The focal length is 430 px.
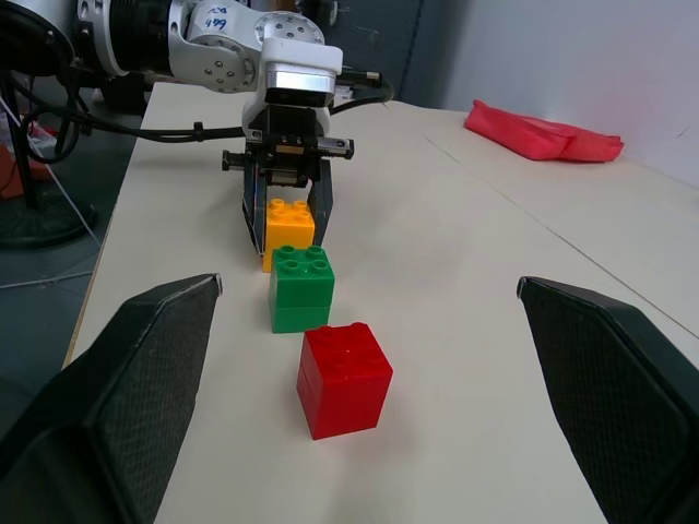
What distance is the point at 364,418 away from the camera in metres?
0.18

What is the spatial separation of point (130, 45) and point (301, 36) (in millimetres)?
119

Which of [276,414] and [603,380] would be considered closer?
[603,380]

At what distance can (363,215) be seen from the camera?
365 mm

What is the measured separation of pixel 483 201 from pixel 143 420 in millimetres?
429

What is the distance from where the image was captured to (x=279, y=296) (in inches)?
8.59

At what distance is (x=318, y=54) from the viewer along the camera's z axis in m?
0.24

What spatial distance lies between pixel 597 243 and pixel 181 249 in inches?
14.21

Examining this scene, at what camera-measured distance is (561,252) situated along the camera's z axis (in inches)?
14.66

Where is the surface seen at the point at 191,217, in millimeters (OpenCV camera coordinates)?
(-113, -32, 318)

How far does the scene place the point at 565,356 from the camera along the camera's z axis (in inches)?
3.21

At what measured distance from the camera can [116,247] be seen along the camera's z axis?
0.27 meters

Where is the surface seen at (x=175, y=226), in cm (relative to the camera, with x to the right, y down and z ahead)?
(-12.0, -2.4, 30.4)

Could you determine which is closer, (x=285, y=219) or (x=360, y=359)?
(x=360, y=359)

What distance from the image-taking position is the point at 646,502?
2.39 inches

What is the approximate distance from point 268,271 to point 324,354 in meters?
0.11

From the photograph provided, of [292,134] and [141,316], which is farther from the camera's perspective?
[292,134]

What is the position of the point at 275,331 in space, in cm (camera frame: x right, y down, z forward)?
(-3.7, 3.8, 23.1)

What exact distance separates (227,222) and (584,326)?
0.913 ft

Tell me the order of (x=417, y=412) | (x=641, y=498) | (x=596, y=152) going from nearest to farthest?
(x=641, y=498) < (x=417, y=412) < (x=596, y=152)

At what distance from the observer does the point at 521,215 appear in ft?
1.41

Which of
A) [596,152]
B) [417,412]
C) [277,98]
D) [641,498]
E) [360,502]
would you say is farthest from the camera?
[596,152]

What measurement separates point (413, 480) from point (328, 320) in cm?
9.3
